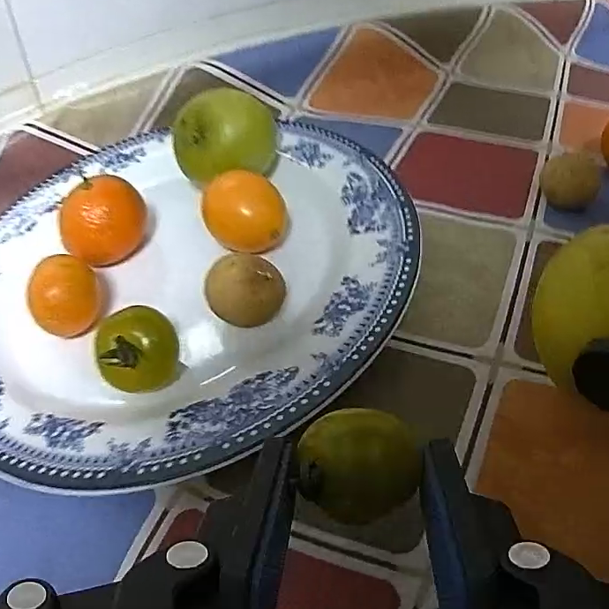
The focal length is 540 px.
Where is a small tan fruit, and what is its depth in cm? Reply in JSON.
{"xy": [571, 178], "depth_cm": 22.3}
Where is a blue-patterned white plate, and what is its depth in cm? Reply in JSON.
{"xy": [364, 212], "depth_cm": 22.3}
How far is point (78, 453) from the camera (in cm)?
14.9
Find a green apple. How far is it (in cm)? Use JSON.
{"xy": [224, 134], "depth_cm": 22.6}
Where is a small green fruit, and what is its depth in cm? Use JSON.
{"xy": [359, 463], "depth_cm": 11.5}
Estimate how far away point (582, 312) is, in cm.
12.5
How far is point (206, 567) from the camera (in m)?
0.075
